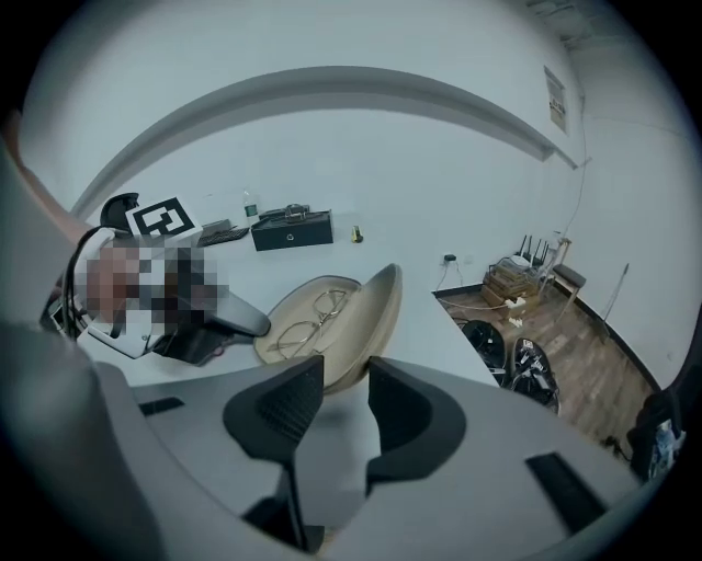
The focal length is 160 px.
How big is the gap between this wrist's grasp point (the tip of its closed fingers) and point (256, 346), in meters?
0.117

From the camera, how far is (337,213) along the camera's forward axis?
890 mm

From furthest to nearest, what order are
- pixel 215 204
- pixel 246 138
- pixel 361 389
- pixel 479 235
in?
1. pixel 479 235
2. pixel 215 204
3. pixel 246 138
4. pixel 361 389

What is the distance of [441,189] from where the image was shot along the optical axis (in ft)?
2.883

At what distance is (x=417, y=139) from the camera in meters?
0.721

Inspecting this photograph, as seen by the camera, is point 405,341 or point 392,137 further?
point 392,137

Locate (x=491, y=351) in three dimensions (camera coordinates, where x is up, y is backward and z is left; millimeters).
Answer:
(-431, -760, -832)

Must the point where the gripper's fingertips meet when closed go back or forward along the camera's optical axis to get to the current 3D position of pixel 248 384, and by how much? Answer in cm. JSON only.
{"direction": "back", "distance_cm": 4.6}

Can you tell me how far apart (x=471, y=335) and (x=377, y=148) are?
1.256m

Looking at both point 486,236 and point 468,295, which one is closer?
point 486,236

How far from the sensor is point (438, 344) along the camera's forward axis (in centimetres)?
17.6

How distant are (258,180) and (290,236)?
591mm

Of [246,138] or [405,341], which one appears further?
[246,138]

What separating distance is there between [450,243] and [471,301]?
601 mm

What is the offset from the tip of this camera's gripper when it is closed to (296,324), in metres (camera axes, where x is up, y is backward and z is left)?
(-0.004, -0.087, 0.059)

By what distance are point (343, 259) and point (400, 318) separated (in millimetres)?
209

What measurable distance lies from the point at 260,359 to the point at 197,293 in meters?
0.096

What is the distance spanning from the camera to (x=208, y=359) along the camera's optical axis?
0.526 ft

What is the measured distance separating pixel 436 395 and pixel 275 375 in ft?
0.245

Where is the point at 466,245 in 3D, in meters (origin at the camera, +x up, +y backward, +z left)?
(0.247, -1.111, -0.885)

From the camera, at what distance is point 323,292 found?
0.236 m

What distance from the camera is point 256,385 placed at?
0.200ft

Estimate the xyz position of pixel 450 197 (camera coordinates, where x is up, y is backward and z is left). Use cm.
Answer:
(51.6, -91.1, -63.5)

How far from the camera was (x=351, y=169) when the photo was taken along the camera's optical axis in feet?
2.561

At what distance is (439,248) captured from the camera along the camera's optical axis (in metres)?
1.090

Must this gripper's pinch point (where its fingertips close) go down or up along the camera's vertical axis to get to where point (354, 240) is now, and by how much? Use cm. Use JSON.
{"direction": "up", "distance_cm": 16.1}

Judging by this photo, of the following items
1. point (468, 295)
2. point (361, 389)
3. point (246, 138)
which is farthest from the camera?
point (468, 295)
